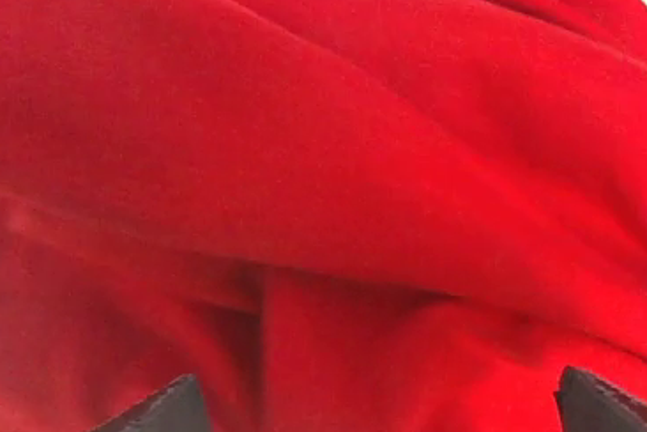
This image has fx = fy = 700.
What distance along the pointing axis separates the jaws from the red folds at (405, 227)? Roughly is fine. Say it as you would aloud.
twenty-one millimetres

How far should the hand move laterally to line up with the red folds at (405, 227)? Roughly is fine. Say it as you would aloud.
right five millimetres

